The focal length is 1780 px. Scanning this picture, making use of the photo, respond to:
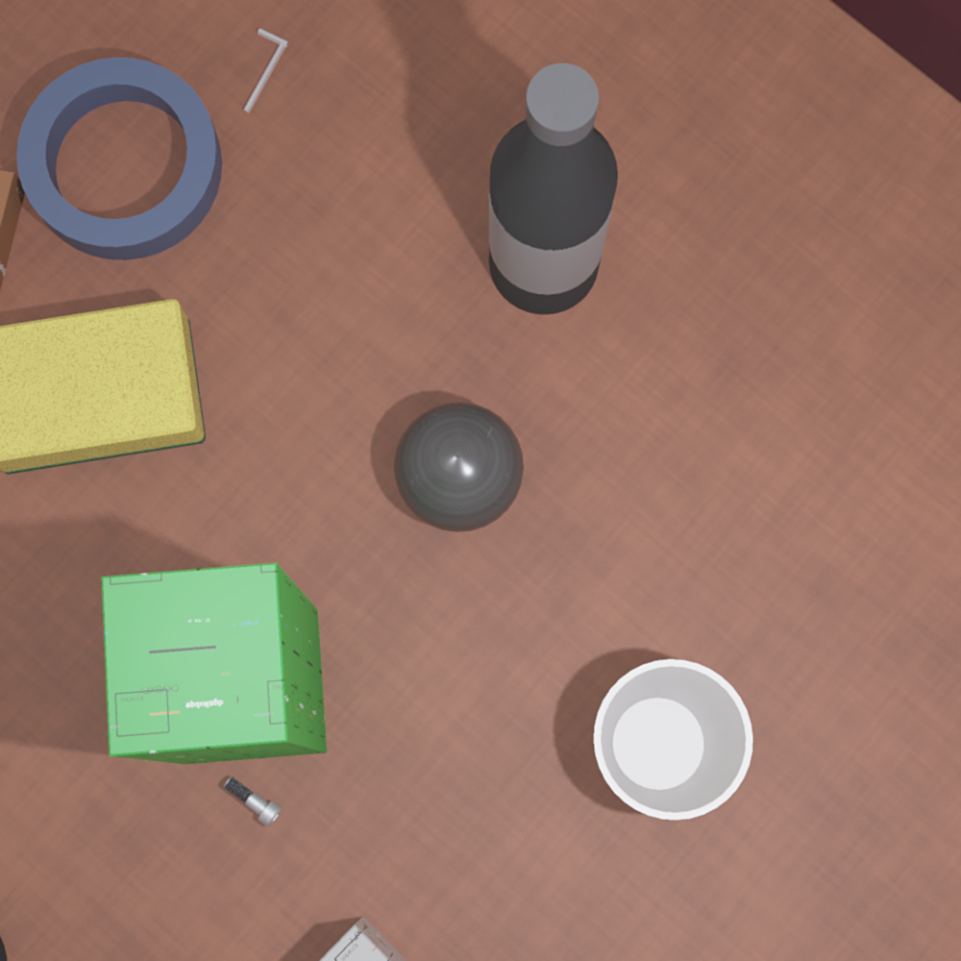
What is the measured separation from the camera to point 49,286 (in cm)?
96.7

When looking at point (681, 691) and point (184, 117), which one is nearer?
point (681, 691)

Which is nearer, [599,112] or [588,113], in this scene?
[588,113]

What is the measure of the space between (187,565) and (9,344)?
147 millimetres

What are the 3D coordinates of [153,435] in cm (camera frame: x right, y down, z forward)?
(-16.8, -2.3, 91.7)

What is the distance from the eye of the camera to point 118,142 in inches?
38.65

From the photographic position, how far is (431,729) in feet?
3.04

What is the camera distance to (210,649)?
2.433ft

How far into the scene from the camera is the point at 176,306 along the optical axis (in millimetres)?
928

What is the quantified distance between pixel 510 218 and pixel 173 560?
26.5 cm

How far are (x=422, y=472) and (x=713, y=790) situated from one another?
21.1cm

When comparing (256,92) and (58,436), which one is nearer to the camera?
(58,436)

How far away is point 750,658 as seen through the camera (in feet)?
3.06

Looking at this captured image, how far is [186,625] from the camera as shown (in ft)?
2.44

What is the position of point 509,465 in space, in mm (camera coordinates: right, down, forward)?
(15, -7, 895)

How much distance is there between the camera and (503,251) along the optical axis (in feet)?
2.91

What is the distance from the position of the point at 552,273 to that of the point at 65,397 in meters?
0.26
